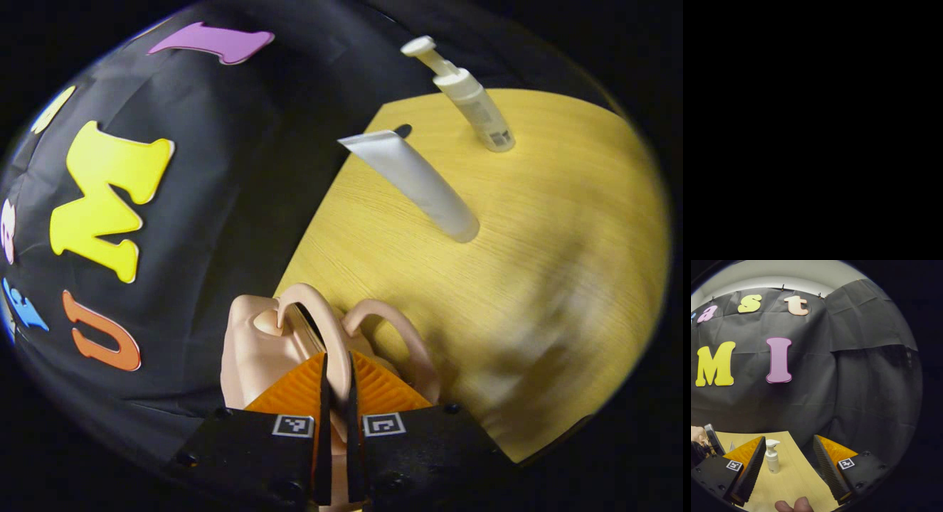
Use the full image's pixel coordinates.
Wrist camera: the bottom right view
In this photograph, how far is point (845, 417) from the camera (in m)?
0.862

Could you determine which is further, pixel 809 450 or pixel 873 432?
pixel 809 450

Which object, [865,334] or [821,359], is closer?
[865,334]

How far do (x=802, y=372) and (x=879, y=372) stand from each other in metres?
0.528

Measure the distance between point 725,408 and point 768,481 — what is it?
58.7 cm

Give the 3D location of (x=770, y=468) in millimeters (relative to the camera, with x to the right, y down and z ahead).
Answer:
(-157, 370, 314)

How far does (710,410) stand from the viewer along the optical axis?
507 millimetres

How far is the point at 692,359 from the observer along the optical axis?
1.387 ft

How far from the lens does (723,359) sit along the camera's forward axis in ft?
1.782

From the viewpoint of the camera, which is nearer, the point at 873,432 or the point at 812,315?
the point at 873,432

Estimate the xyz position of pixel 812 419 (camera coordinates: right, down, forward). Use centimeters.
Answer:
(-2.6, 28.7, 86.2)

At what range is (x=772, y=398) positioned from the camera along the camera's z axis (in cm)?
70.7

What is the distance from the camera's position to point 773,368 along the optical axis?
2.257 ft

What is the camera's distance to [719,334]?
1.681 ft

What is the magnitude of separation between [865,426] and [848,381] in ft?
1.284

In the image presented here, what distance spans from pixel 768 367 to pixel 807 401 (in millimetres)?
394

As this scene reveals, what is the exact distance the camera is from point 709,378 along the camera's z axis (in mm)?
504

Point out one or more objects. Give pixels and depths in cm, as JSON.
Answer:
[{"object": "pump bottle", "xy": [772, 456], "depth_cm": 31.1}]
